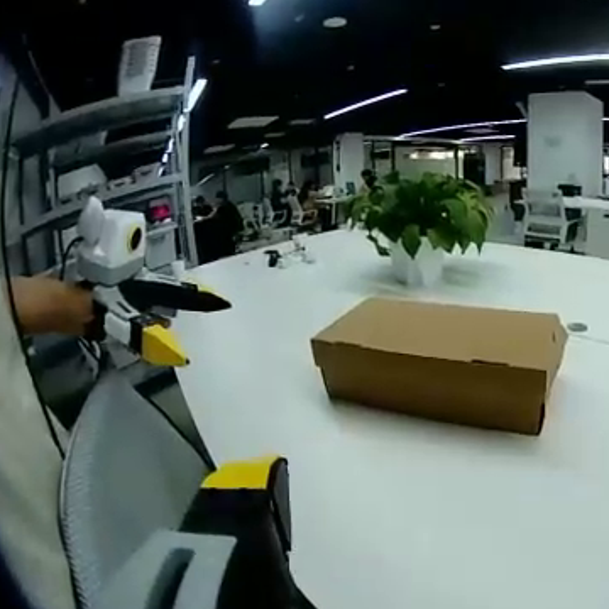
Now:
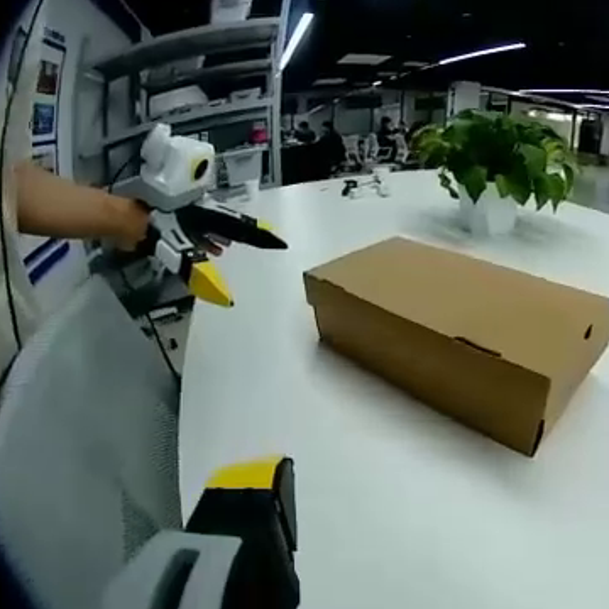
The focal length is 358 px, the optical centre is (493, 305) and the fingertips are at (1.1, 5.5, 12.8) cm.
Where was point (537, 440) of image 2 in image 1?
[541, 420]
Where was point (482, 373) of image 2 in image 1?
[491, 381]
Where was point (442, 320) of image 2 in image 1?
[451, 352]
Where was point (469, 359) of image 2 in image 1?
[479, 374]
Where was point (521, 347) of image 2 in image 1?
[517, 356]
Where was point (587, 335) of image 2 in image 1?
[554, 340]
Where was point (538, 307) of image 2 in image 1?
[513, 329]
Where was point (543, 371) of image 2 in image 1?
[539, 367]
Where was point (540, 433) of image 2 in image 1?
[542, 414]
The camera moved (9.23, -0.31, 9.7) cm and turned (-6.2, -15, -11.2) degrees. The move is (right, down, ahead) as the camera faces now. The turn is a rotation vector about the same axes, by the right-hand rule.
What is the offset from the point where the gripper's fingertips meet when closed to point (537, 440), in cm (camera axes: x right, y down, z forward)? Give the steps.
Same point in image 1: (541, 420)
Lens distortion: small
With the camera's turn undone = (541, 420) rotated by (6.2, 15, 11.2) degrees = (617, 401)
Shift in x = 617 - 537 = 80 px
Pixels from centre = 617 - 493 = 124 px
Depth = (focal length * move right - pixels from centre * move ahead) / shift = (358 * 9.23 - 124 * 9.7) / 80 = (3304.34 - 1202.8) / 80 = 2101.54 / 80 = 26.3 cm
Right of the camera: about 3.4 cm
Down from the camera: about 10.5 cm
From the fingertips = (right, down, depth) - fingertips = (3.4, 10.5, 26.3) - (1.1, 5.5, 12.8) = (2.3, 5.0, 13.5) cm
If I closed now, would that point be between the fingertips? no
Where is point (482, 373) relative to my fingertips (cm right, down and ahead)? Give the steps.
Same point in image 1: (491, 381)
Lens distortion: small
With the camera's turn undone = (491, 381) rotated by (6.2, 15, 11.2) degrees = (574, 350)
Shift in x = 574 - 482 = 92 px
Pixels from centre = 574 - 493 = 81 px
Depth = (focal length * move right - pixels from centre * move ahead) / shift = (358 * 9.23 - 81 * 9.7) / 92 = (3304.34 - 785.7) / 92 = 2518.64 / 92 = 27.4 cm
Right of the camera = (x - centre x) * depth / focal length = (482 - 493) * 27.4 / 358 = -0.8 cm
Down from the camera = (y - centre y) * depth / focal length = (373 - 305) * 27.4 / 358 = 5.2 cm
From the fingertips = (right, down, depth) - fingertips = (-0.8, 5.2, 27.4) - (1.1, 5.5, 12.8) = (-1.9, -0.3, 14.6) cm
If I closed now, would that point be between the fingertips? no
